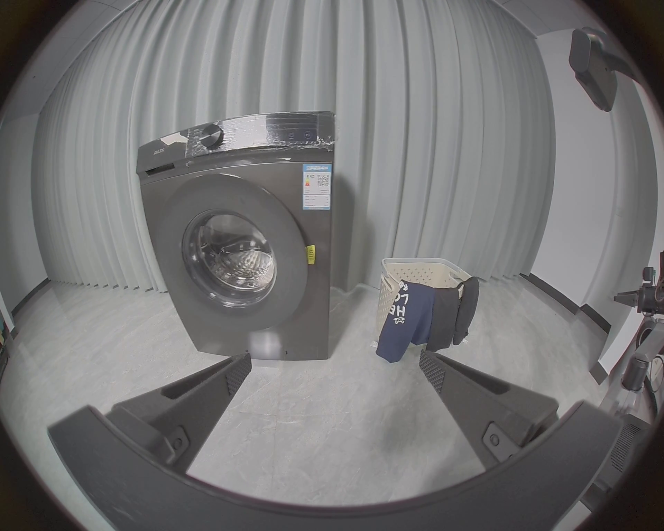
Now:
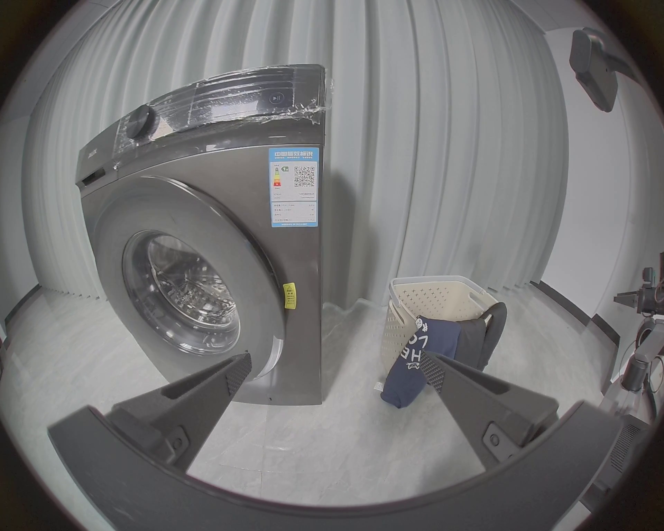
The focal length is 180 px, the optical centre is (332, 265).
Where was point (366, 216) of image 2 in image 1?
[363, 211]
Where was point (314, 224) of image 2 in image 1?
[328, 209]
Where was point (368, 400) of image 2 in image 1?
[366, 358]
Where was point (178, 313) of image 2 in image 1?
[217, 280]
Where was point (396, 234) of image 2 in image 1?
[389, 226]
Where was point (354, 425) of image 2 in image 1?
[355, 376]
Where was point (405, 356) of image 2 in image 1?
[392, 312]
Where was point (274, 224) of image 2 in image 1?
[304, 207]
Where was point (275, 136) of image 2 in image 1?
[306, 155]
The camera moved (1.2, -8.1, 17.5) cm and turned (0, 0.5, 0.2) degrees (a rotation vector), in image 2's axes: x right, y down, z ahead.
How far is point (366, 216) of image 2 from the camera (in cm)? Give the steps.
Match in image 1: (363, 211)
Lens distortion: small
Without the rotation = (363, 211) rotated by (0, -0.5, -0.2) degrees = (361, 211)
Shift in x = 361 − 366 = -5 px, too small to triangulate
Depth by eye ≈ 82.8 cm
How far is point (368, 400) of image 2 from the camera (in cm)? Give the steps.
Match in image 1: (366, 358)
Lens distortion: too large to triangulate
Depth by eye ≈ 54.2 cm
